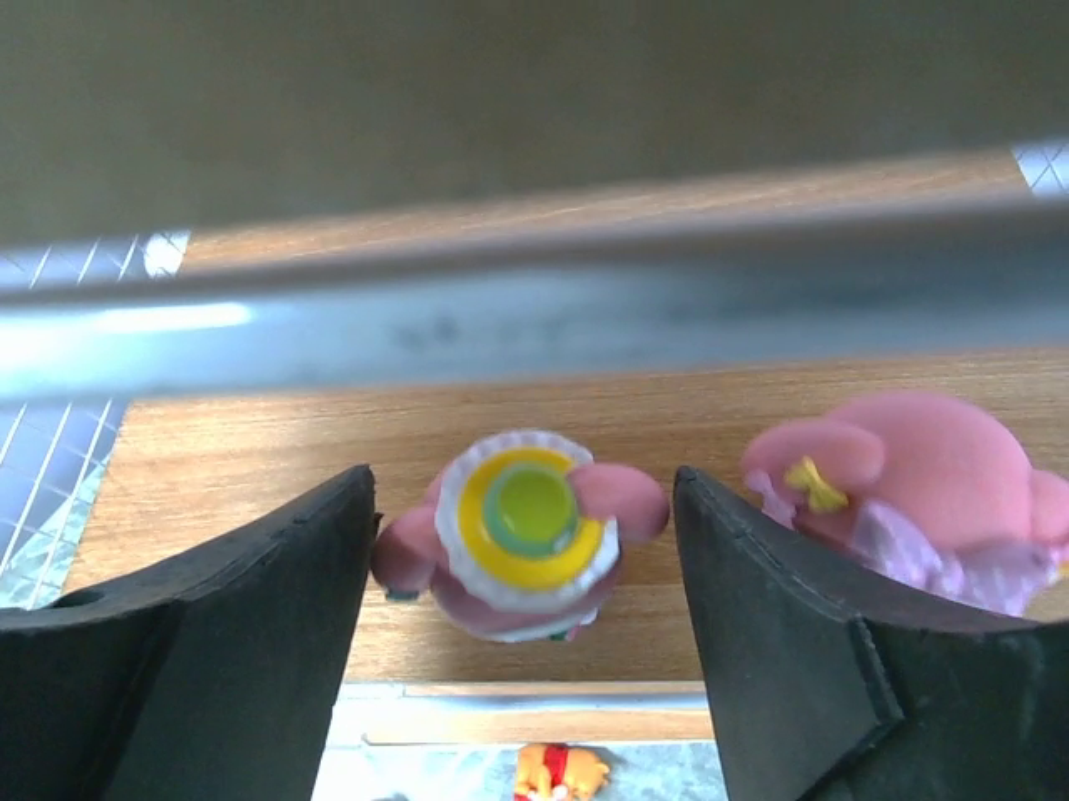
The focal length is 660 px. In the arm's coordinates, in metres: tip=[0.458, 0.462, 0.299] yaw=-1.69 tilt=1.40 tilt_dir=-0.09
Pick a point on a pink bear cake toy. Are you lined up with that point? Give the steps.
Pink bear cake toy: pixel (518, 534)
Where the gripper would land if lowered vertically: (524, 478)
Offset right in the picture ≈ 0.005 m
Offset up in the picture ≈ -0.023 m
Picture right, in the arm's axes = (cos(yaw), sin(yaw)) = (cos(-1.69), sin(-1.69)) = (-0.119, -0.993)
Picture up, in the arm's axes = (-sin(yaw), cos(yaw)) = (0.993, -0.119)
Move = offset right * picture right + offset up * picture up = 0.005 * (-0.119, -0.993) + (-0.023) * (0.993, -0.119) = (-0.023, -0.002) m
New position = tip + move = (0.458, 0.462) + (-0.023, -0.002) = (0.435, 0.460) m
Length of the move = sqrt((-0.023)^2 + (-0.002)^2) = 0.023 m
Lined up (within 0.02 m)? 0.023 >= 0.02, so no
